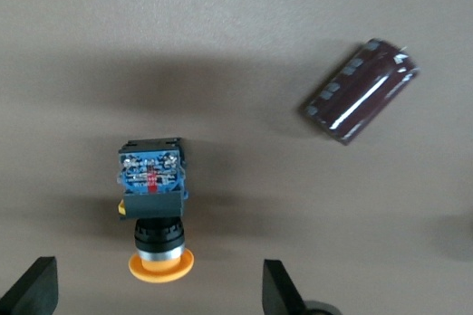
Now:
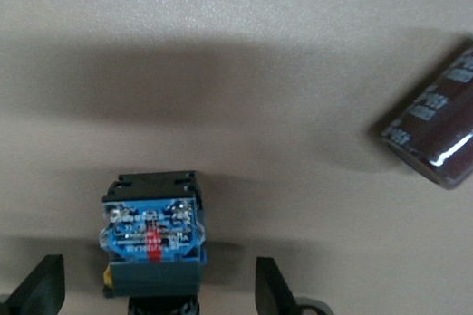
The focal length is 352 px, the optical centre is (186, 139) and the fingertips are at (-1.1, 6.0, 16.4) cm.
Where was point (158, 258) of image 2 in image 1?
[155, 191]
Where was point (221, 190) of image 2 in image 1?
[199, 153]
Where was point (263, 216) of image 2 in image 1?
[228, 174]
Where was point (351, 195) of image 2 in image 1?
[288, 155]
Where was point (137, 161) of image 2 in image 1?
[141, 131]
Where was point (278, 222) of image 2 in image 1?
[239, 177]
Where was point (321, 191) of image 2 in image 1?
[267, 152]
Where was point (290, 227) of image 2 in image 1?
[247, 181]
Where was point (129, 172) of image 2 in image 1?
[135, 139]
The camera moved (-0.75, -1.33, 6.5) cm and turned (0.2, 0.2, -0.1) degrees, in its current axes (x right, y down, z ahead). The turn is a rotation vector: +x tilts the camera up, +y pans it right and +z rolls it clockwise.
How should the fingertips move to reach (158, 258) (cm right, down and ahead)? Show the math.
Same point in image 1: (155, 191)
Lens distortion: small
Without the rotation = (155, 191) rotated by (-0.2, -0.2, 0.1) degrees = (154, 192)
Parallax in y = 192 - 258 = -66 px
Pixels from centre = 192 - 139 = 53 px
Depth = (focal length * move down - pixels from centre * move ahead) / parallax = (352 * (-1.33) - 53 * 6.5) / (-66) = (-468.16 - 344.5) / (-66) = -812.66 / (-66) = 12.3 cm
Right of the camera = (x - centre x) * depth / focal length = (158 - 186) * 12.3 / 352 = -1.0 cm
Down from the camera = (y - centre y) * depth / focal length = (258 - 139) * 12.3 / 352 = 4.2 cm
Offset = (right, down, depth) - fingertips = (-1.0, 4.2, 12.3) - (-1.1, 6.0, 16.4) = (0.1, -1.8, -4.1) cm
Between the fingers? no
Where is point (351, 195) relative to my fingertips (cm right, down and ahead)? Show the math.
Same point in image 1: (288, 155)
Lens distortion: small
Without the rotation = (288, 155) rotated by (-0.2, -0.2, 0.1) degrees = (287, 156)
Parallax in x = 287 - 351 = -64 px
Pixels from centre = 287 - 186 = 101 px
Depth = (focal length * move right - pixels from centre * move ahead) / parallax = (352 * (-0.75) - 101 * 6.5) / (-64) = (-264 - 656.5) / (-64) = -920.5 / (-64) = 14.4 cm
Right of the camera = (x - centre x) * depth / focal length = (351 - 186) * 14.4 / 352 = 6.8 cm
Down from the camera = (y - centre y) * depth / focal length = (195 - 139) * 14.4 / 352 = 2.3 cm
Offset = (right, down, depth) - fingertips = (6.8, 2.3, 14.4) - (-1.1, 6.0, 16.4) = (7.9, -3.7, -2.0) cm
Between the fingers? no
